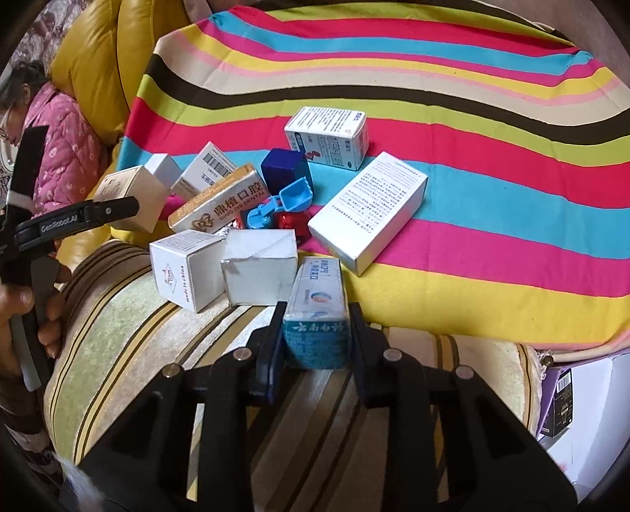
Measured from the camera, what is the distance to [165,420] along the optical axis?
4.1cm

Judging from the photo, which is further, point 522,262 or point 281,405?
point 522,262

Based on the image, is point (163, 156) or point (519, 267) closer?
point (519, 267)

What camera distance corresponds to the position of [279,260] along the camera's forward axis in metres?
0.13

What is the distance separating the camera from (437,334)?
138mm

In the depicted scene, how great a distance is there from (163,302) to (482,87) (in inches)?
18.54

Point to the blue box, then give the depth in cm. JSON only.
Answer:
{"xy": [317, 315], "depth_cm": 8.6}

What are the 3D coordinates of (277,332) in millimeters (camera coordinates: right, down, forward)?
(-16, 33, 88)

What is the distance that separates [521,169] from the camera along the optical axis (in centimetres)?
17.6

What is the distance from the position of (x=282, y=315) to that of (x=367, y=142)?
0.582 ft

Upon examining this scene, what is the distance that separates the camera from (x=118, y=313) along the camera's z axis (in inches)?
4.87

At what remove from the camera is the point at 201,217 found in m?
0.16

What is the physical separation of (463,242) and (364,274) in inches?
3.20

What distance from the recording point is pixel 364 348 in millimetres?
81

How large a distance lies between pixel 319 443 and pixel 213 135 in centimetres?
35.1

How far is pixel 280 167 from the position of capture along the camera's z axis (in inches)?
6.38

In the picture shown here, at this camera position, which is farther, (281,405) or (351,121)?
(351,121)

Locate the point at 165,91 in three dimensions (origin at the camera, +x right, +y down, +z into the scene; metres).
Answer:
(-0.265, -0.265, 0.292)
